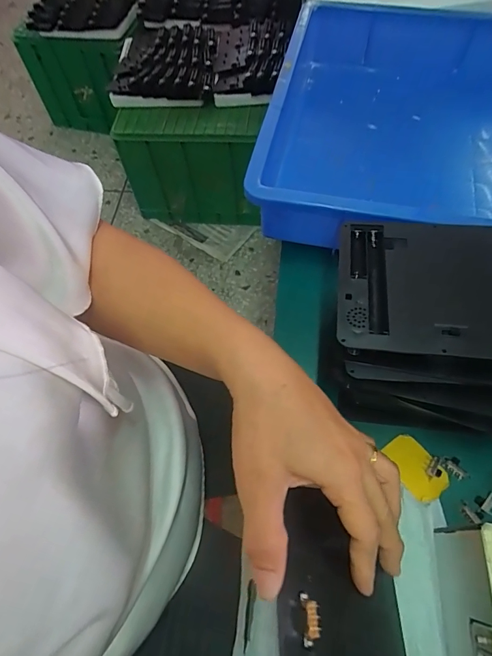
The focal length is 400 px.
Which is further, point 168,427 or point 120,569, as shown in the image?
point 168,427

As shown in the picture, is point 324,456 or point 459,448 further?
point 459,448

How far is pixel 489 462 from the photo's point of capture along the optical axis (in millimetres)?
308

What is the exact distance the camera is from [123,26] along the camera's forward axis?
4.798 feet

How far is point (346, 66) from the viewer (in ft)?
1.813

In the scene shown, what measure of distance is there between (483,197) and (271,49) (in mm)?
1082

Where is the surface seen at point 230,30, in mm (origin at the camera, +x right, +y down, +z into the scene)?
(-53, -996, 1322)

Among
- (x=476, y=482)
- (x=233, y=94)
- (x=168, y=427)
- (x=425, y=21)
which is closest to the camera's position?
(x=476, y=482)

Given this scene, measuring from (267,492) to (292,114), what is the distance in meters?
0.633

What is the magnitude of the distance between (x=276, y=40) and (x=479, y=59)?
0.914m

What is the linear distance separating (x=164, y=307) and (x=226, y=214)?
3.785ft

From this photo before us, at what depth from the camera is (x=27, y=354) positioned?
207 millimetres

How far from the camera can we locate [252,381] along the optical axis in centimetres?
24.1

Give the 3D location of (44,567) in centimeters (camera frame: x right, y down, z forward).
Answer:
(-9.9, 11.8, 19.4)

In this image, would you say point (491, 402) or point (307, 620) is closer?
point (307, 620)

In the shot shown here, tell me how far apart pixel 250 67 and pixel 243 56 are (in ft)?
0.308

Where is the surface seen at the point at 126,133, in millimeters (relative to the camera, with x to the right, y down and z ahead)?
(-364, -593, 1203)

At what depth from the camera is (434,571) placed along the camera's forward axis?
279 millimetres

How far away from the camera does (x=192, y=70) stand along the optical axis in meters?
1.249

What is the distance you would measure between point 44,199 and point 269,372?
0.198m

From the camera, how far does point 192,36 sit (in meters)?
1.316

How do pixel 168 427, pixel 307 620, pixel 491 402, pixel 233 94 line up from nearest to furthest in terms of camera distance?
pixel 307 620, pixel 491 402, pixel 168 427, pixel 233 94

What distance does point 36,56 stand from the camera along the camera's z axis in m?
1.535
